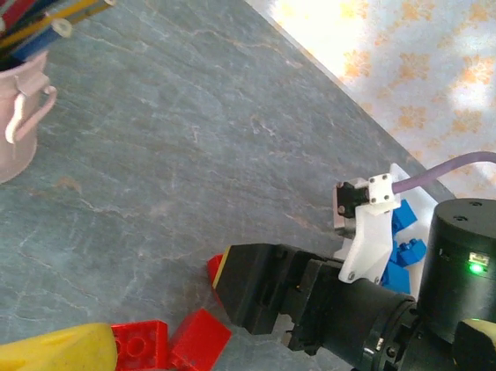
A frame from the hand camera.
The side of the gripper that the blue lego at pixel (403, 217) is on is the right.
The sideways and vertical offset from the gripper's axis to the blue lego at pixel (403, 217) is 6 in right and 5 in down.
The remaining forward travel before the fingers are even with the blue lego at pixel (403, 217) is 12 in.
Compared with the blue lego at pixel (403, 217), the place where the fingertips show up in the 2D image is lower.
